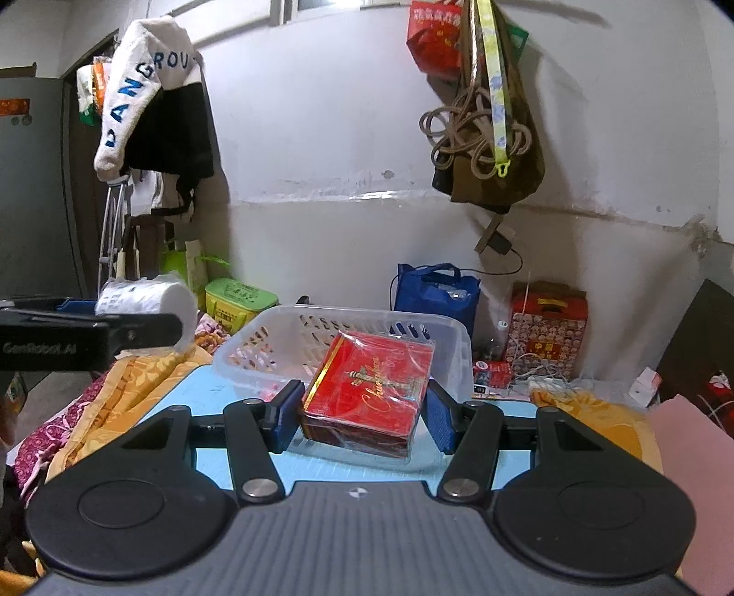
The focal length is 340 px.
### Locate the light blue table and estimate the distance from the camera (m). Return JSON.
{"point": [184, 394], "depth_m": 0.487}

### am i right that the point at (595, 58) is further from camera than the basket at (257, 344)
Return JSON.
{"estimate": true}

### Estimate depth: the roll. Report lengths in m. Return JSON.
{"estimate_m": 0.163}

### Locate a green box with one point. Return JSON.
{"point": [239, 298]}

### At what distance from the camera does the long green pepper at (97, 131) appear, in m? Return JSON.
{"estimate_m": null}

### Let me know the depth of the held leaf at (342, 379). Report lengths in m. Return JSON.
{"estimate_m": null}

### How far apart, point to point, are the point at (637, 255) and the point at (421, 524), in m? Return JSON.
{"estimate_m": 1.183}

